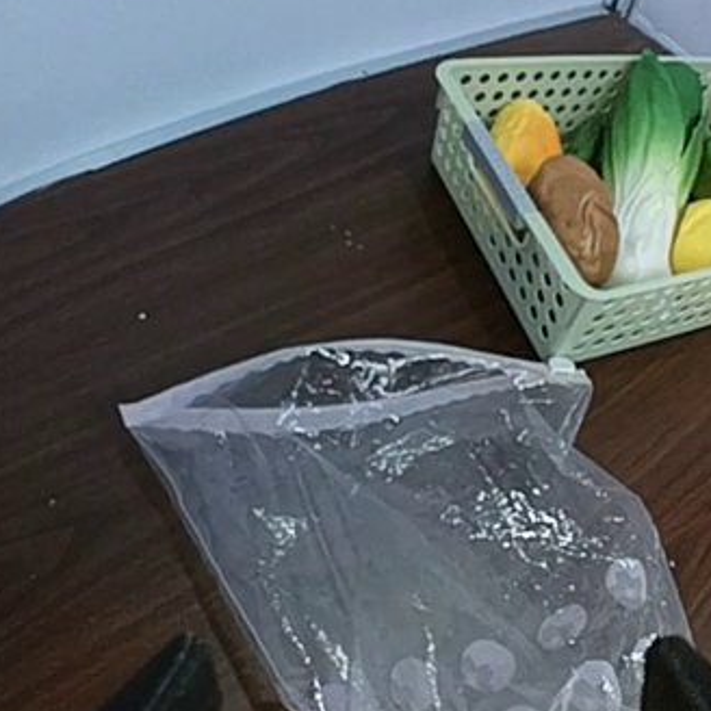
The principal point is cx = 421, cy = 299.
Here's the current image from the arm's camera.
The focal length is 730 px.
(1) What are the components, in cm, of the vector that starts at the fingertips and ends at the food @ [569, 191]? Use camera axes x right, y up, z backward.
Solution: [8.1, 11.3, -30.5]
